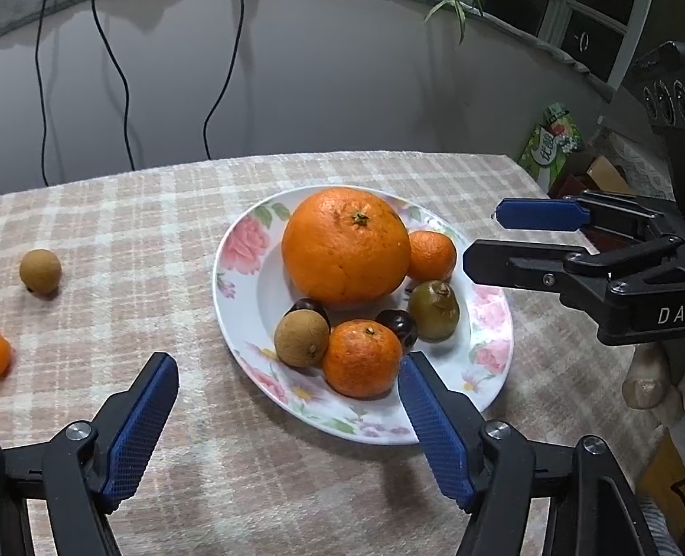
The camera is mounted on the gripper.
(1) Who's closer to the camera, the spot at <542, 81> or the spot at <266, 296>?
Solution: The spot at <266, 296>.
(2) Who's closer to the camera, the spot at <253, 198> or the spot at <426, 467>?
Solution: The spot at <426, 467>.
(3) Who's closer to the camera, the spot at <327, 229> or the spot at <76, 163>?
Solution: The spot at <327, 229>.
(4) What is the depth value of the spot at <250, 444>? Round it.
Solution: 16 centimetres.
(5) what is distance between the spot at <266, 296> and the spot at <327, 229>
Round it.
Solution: 5 centimetres.
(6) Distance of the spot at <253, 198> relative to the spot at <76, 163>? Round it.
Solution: 32 centimetres.
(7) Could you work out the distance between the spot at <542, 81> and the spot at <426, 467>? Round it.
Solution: 83 centimetres.
